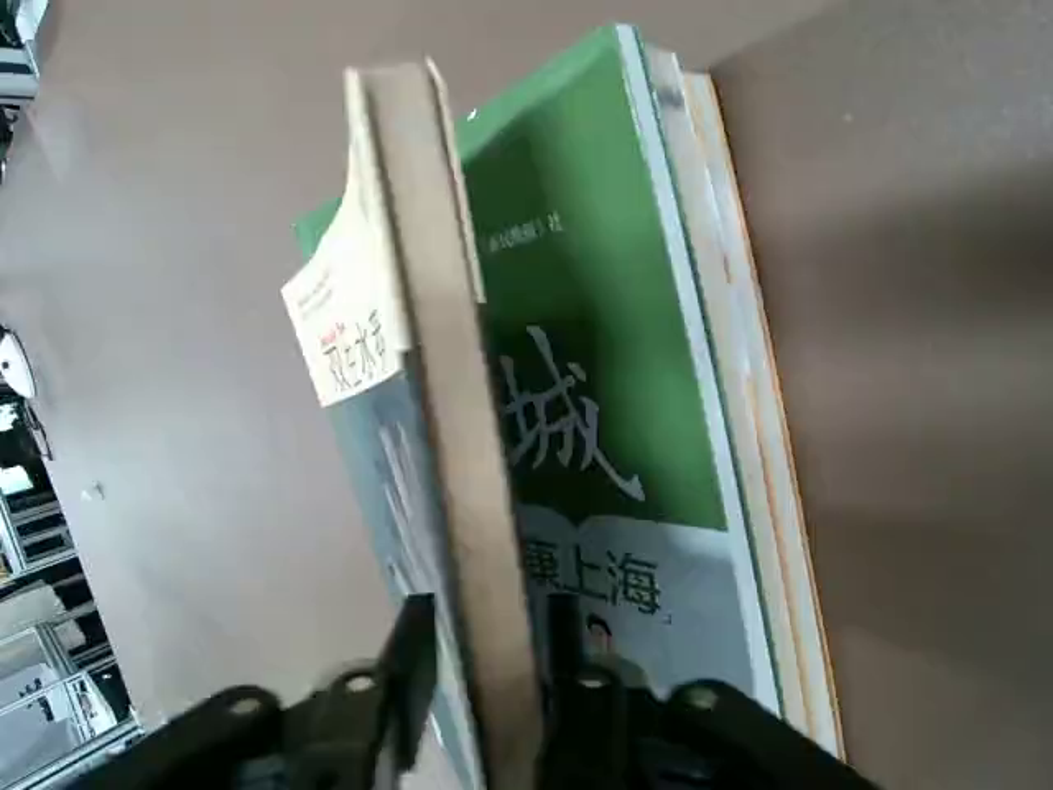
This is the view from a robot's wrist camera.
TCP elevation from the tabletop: 8 centimetres
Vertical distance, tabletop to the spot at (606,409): 4 centimetres
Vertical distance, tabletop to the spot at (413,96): 9 centimetres
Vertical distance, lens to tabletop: 16 centimetres
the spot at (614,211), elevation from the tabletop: 4 centimetres
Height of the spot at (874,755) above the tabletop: 0 centimetres
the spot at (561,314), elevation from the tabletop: 4 centimetres
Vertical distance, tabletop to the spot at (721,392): 4 centimetres
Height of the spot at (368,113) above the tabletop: 10 centimetres
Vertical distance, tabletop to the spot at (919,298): 0 centimetres
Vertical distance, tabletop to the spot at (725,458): 4 centimetres
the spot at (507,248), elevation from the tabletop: 4 centimetres
